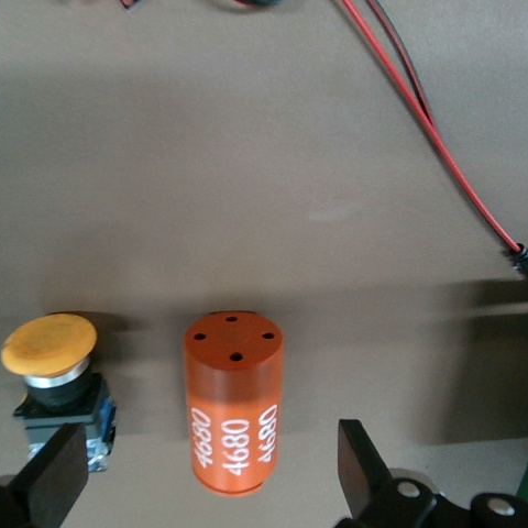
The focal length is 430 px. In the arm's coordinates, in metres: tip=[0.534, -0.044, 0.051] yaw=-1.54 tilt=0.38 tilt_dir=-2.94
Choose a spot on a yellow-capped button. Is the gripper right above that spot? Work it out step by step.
Yellow-capped button: at (53, 363)
Spot straight below the gripper: (215, 405)
Offset right in the image ≈ -0.067 m
Offset up in the image ≈ 0.015 m
Image right, in the arm's axes = (cos(yaw), sin(yaw)) = (cos(-1.54), sin(-1.54)) = (0.031, -1.000)
Image up, in the arm's axes = (-sin(yaw), cos(yaw)) = (1.000, 0.031)
Move = offset right × image right + offset up × image up = -0.067 × (0.031, -1.000) + 0.015 × (1.000, 0.031) = (0.013, 0.067) m
New position = tip + move = (0.534, -0.044) + (0.013, 0.067) = (0.547, 0.023) m
Length of the move = √(0.013² + 0.067²) = 0.068 m
Lined up (within 0.02 m)? 0.068 ≥ 0.02, so no
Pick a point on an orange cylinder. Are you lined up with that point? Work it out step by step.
Orange cylinder: at (233, 405)
Spot straight below the gripper: (215, 405)
Offset right in the image ≈ 0.008 m
Offset up in the image ≈ 0.001 m
Image right, in the arm's axes = (cos(yaw), sin(yaw)) = (cos(-1.54), sin(-1.54)) = (0.031, -1.000)
Image up, in the arm's axes = (-sin(yaw), cos(yaw)) = (1.000, 0.031)
Move = offset right × image right + offset up × image up = 0.008 × (0.031, -1.000) + 0.001 × (1.000, 0.031) = (0.001, -0.008) m
New position = tip + move = (0.534, -0.044) + (0.001, -0.008) = (0.535, -0.052) m
Length of the move = √(0.001² + (-0.008)²) = 0.008 m
Lined up (within 0.02 m)? 0.008 < 0.02, so yes
